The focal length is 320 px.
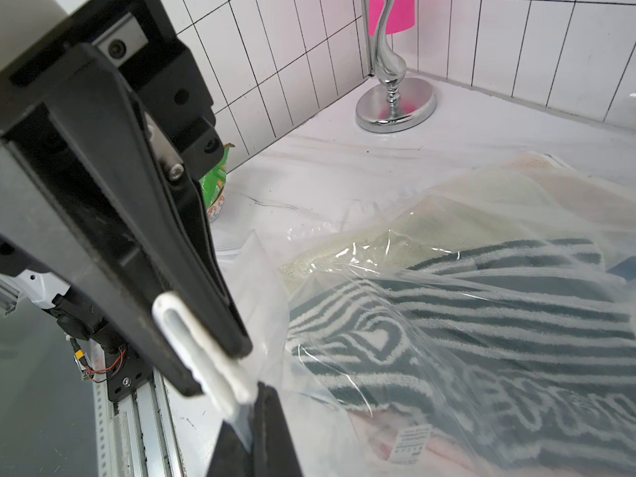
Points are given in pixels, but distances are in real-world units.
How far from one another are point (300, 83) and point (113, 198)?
2.571 feet

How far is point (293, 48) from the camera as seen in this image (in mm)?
727

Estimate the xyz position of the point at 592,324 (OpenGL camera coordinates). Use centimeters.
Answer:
(27.6, -8.1, -40.7)

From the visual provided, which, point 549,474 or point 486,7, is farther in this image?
point 486,7

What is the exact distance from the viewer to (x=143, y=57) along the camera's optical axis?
102 mm

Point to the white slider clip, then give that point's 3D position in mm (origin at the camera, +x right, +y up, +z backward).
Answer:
(199, 347), at (-31, -26, -81)

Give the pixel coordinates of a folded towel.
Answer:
(478, 335)

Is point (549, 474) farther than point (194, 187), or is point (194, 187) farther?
point (549, 474)

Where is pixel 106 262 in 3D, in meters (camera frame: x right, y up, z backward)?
(-0.056, -0.006, -0.077)

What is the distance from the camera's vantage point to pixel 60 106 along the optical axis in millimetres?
71

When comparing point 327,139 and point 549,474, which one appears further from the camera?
point 327,139

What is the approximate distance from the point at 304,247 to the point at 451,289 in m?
0.209

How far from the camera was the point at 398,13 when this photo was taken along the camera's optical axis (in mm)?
624

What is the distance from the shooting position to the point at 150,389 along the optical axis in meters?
0.429

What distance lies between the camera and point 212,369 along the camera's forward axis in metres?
0.081

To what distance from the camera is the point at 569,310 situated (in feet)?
1.374

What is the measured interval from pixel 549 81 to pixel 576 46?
0.059m

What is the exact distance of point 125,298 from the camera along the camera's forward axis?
7.6 centimetres

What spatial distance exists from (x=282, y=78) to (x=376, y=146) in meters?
0.281
